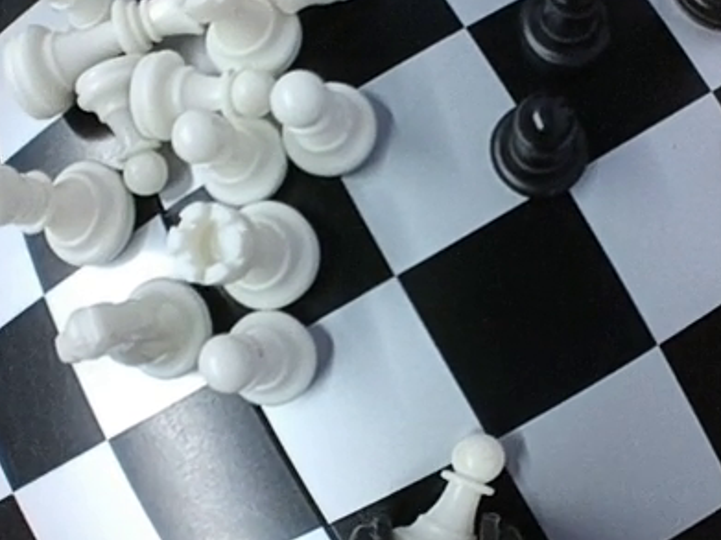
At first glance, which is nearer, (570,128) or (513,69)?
(570,128)

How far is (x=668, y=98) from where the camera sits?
9.5 centimetres

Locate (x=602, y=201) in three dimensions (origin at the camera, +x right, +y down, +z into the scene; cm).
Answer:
(3.9, -1.1, 9.7)

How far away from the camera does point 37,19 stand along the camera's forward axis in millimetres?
124

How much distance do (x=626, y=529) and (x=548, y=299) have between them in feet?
0.138

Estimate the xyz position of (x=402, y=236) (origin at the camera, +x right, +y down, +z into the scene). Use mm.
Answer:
(7, -5, 103)

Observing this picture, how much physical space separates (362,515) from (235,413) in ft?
0.092

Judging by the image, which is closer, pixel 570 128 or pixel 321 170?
pixel 570 128

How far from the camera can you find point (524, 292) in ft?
0.324

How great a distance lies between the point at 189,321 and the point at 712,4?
10.4 cm

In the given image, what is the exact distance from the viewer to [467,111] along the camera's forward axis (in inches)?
4.02

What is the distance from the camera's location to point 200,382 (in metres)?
0.110

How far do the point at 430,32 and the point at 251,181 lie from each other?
0.040 m

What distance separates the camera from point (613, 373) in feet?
0.313

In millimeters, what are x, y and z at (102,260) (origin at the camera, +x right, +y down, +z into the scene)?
(-48, -1, 111)

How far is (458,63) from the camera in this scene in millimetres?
103

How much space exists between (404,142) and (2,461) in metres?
0.108

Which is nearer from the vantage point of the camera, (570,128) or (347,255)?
(570,128)

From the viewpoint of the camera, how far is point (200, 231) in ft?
0.271

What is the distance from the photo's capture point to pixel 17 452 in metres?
0.119

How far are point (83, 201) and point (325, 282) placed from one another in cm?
4.6
